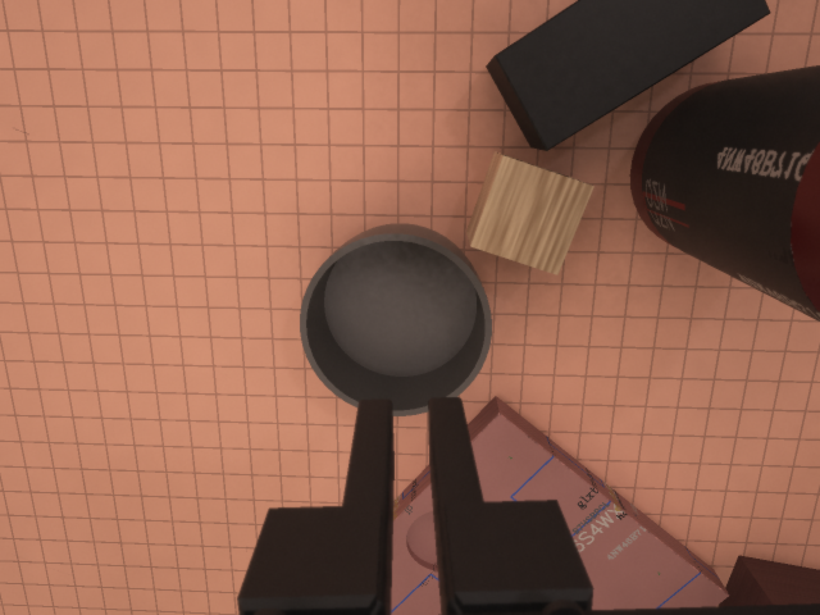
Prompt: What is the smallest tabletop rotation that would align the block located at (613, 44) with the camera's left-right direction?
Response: roughly 32 degrees

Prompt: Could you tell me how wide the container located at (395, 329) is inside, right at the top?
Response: roughly 7 cm

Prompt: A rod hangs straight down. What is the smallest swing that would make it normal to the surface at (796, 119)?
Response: roughly 90 degrees

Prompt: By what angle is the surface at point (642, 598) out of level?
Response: roughly 0 degrees

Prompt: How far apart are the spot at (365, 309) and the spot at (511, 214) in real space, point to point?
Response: roughly 8 cm

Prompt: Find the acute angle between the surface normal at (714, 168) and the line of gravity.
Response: roughly 90 degrees

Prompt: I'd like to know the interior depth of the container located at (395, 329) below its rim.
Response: roughly 3 cm

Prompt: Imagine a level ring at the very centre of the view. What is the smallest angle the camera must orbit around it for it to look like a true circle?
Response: roughly 17 degrees

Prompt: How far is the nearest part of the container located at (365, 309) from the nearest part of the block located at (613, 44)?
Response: roughly 5 cm

